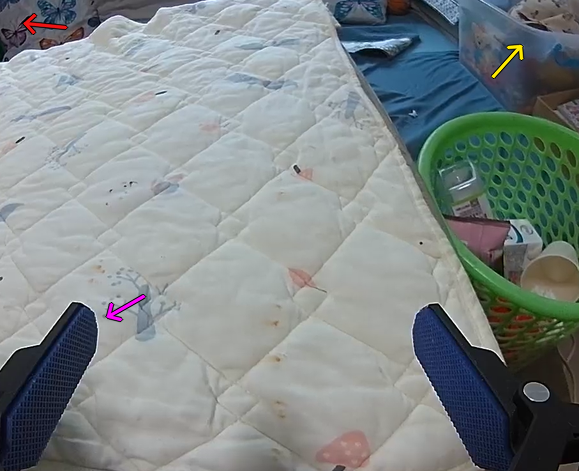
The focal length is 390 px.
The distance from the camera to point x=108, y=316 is 0.224 m.
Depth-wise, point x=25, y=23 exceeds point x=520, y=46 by 0.560 m.
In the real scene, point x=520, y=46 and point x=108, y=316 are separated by 0.977 m, point to point.
